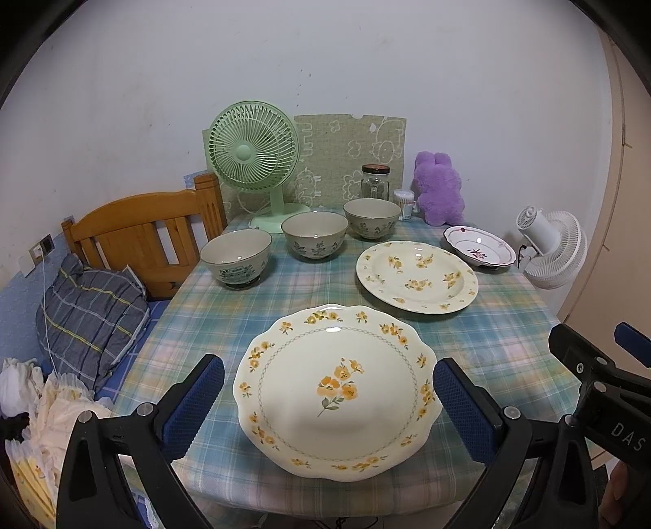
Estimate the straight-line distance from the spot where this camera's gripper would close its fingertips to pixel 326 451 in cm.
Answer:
13.4

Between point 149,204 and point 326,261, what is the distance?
688 millimetres

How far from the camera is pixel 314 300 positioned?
383 mm

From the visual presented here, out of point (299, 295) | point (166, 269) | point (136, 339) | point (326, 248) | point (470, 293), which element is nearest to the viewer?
point (470, 293)

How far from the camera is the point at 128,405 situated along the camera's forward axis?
217 mm

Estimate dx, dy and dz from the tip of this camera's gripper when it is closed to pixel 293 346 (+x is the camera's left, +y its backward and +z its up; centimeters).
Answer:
(4.2, -16.5, -4.1)

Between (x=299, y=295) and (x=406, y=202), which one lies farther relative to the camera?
(x=406, y=202)

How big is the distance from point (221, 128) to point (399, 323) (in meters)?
0.50

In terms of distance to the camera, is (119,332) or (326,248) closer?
(326,248)

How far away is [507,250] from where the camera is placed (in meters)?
0.46

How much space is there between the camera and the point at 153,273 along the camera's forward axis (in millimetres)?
848

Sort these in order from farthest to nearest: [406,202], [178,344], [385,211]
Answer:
[406,202] → [385,211] → [178,344]

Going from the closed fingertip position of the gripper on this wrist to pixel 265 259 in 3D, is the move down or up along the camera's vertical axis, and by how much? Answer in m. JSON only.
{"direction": "up", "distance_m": 0.074}

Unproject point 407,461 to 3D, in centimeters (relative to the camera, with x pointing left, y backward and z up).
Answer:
(-7.5, -18.6, -17.0)

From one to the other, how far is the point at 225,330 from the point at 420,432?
28.2 centimetres

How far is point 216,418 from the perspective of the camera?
0.23m

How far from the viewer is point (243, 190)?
0.53 metres

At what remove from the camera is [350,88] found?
522 millimetres

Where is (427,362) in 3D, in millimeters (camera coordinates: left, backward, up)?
(-107, -248, -85)

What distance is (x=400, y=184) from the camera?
685 mm

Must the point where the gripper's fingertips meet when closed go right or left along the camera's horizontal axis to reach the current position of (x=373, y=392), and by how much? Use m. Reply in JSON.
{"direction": "right", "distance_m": 0.050}

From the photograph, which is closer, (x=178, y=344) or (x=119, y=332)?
(x=178, y=344)

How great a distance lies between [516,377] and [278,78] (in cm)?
82.3

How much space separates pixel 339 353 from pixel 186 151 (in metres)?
0.74

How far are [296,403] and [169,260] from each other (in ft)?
2.83

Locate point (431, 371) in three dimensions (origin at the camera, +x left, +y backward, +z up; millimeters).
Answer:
(-109, -238, -93)

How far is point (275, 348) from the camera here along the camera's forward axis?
28.5cm
